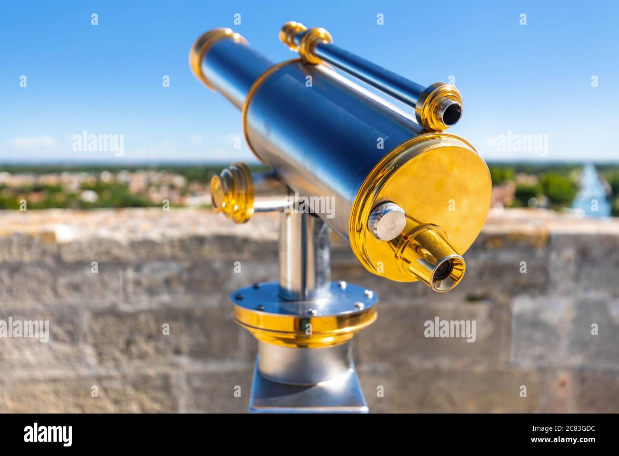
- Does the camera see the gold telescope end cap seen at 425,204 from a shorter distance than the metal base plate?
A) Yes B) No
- A)
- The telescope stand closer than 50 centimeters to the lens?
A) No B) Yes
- A)
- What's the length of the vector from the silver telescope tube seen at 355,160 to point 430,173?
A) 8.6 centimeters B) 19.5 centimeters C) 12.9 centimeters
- A)
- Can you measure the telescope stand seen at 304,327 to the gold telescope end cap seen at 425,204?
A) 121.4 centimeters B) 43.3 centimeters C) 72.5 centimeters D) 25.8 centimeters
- D)
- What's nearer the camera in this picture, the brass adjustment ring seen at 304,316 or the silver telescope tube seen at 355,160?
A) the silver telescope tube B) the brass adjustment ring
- A)
